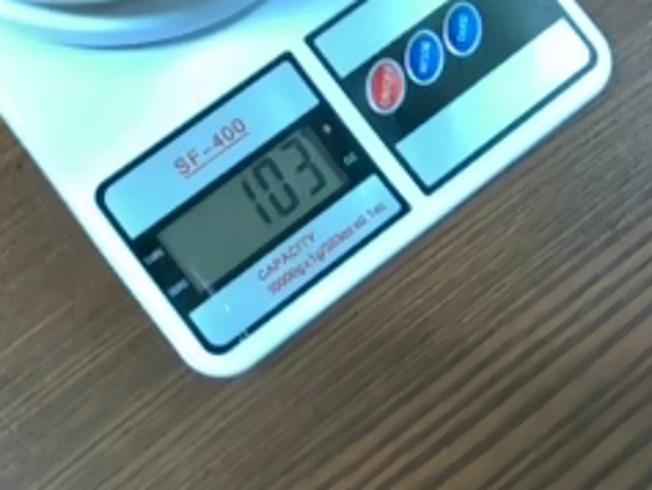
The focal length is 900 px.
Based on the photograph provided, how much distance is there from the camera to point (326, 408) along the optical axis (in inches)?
9.86

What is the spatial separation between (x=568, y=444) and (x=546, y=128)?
0.291 ft

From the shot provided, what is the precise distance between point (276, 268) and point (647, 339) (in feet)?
0.362

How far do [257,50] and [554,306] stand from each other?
0.367 feet

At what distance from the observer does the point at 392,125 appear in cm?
25.1

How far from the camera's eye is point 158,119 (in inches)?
9.40

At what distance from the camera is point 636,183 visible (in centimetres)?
27.7

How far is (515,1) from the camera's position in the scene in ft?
0.861

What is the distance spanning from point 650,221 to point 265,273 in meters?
0.118

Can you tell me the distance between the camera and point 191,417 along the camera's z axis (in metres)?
0.245

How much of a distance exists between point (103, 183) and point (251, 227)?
4.1cm

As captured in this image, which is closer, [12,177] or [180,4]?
[180,4]

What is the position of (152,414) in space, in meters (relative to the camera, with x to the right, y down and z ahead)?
(-0.048, 0.047, 0.244)

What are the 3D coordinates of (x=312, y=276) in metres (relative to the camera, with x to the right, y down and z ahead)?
(-0.004, 0.008, 0.241)

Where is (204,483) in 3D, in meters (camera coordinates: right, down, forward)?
(-0.033, 0.065, 0.242)

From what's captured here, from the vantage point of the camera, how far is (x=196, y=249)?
236mm

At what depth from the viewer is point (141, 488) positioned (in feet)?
0.785

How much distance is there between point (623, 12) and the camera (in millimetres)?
290

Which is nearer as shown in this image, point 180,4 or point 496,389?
point 180,4

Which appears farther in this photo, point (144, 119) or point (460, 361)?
point (460, 361)

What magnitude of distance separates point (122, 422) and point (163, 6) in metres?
0.112
